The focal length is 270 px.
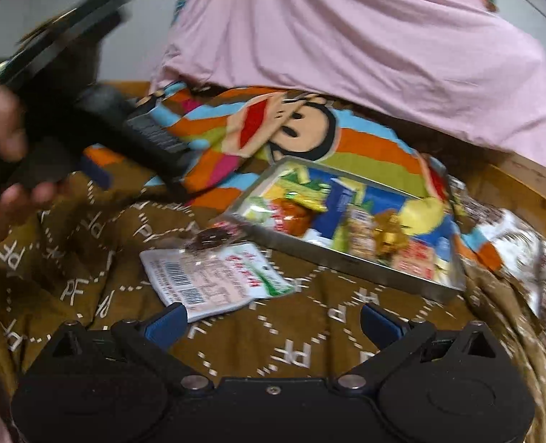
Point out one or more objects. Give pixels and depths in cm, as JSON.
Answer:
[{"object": "shallow metal tin", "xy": [346, 263], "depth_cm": 33.7}, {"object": "small dark wrapped sweet", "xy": [209, 239], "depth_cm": 30.5}, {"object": "pink sheet", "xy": [360, 57], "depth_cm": 67.2}]

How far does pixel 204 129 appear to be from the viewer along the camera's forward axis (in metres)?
0.580

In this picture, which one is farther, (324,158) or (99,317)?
(324,158)

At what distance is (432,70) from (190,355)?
832mm

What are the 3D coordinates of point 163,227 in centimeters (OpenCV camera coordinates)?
(-13.4, 0.6, 31.0)

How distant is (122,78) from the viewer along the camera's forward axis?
3.595 ft

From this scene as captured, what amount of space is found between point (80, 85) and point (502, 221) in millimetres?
671

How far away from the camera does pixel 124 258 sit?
0.792 ft

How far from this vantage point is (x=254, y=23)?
0.778 m

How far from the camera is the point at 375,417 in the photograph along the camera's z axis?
0.134 feet

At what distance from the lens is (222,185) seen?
1.541 ft

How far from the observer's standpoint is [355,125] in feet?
2.156

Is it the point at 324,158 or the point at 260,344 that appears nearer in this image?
the point at 260,344

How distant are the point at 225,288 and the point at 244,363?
0.279 ft

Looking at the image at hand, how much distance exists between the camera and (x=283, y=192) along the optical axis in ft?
1.655

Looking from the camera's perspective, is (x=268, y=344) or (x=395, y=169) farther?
(x=395, y=169)

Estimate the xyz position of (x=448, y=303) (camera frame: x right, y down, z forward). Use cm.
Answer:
(24.1, 10.8, 29.9)

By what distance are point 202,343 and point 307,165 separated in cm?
44.2
